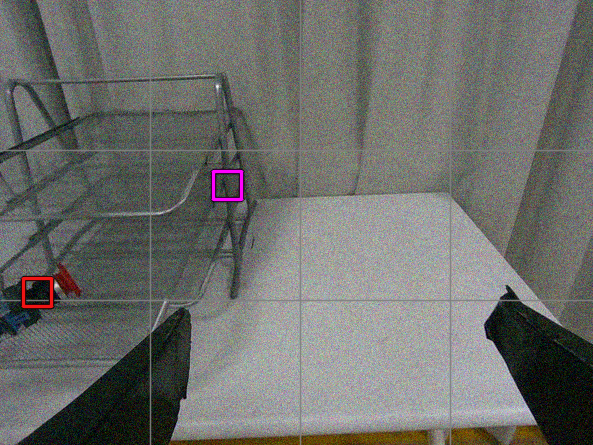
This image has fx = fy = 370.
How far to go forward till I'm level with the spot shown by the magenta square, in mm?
About 384 mm.
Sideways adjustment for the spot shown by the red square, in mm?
About 257 mm to the left.
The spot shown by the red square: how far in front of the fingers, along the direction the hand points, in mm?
I'd say 195 mm.
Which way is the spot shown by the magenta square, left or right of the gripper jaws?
Left, as far as I can tell.
